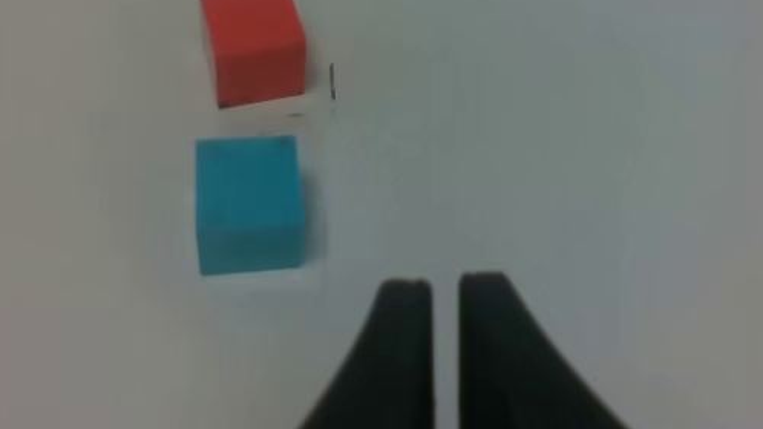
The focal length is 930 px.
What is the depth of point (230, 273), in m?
0.376
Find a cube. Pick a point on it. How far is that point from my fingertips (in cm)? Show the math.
Where the fingertips would meet: pixel (425, 321), depth ≈ 12.0 cm
Cube: pixel (247, 180), depth ≈ 36.3 cm
Ahead = object depth − fingertip depth = 36.3 − 12.0 = 24.3 cm
Right of the fingertips ≈ -6.4 cm
Down from the fingertips ≈ 0.6 cm
Total distance = √(ahead² + right² + down²) = √(24.3² + (-6.4)² + 0.6²) = 25.1 cm
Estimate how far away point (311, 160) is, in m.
0.416
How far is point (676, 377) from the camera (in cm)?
37.6
